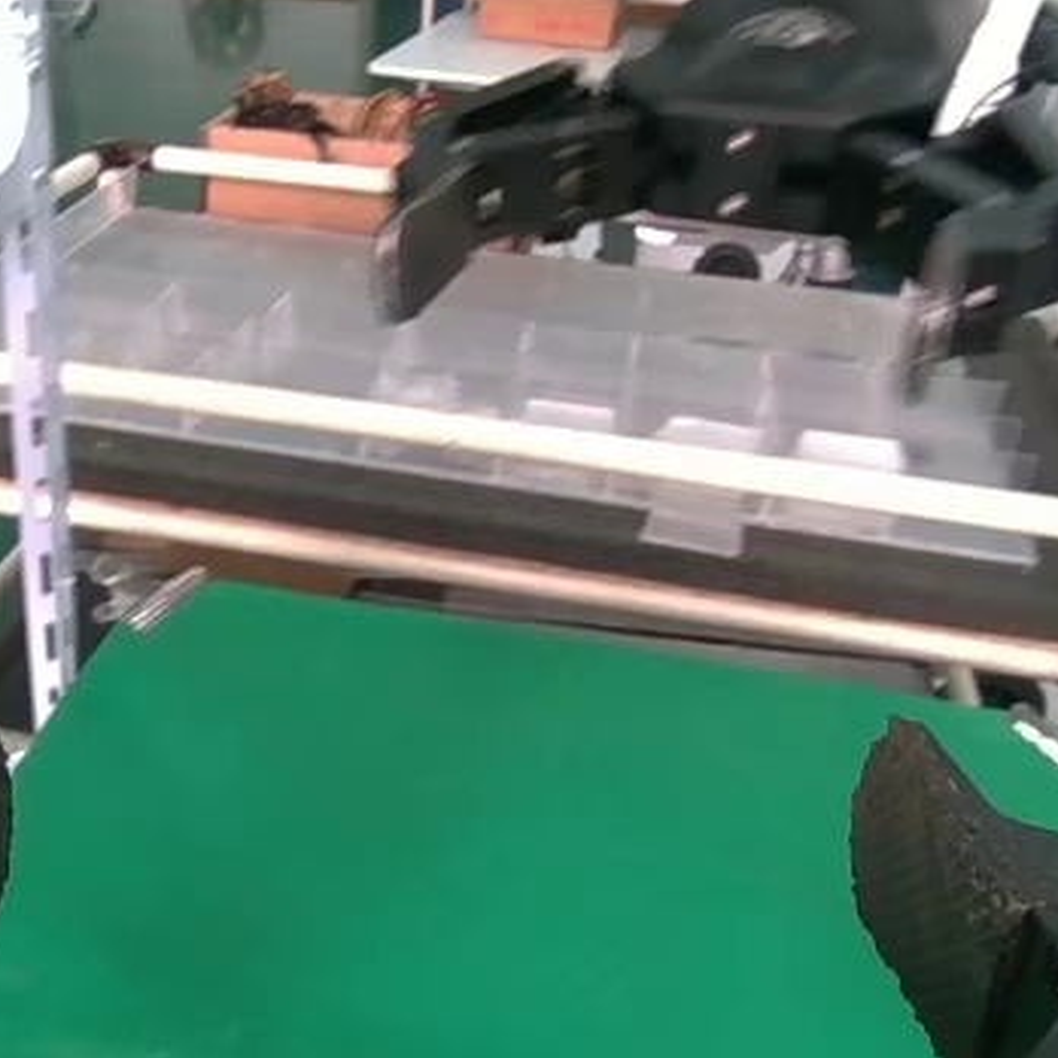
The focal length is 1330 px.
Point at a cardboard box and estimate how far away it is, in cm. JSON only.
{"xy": [530, 16], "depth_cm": 351.4}
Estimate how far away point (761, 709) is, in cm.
77.5
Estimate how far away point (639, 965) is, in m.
0.61
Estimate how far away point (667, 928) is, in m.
0.63
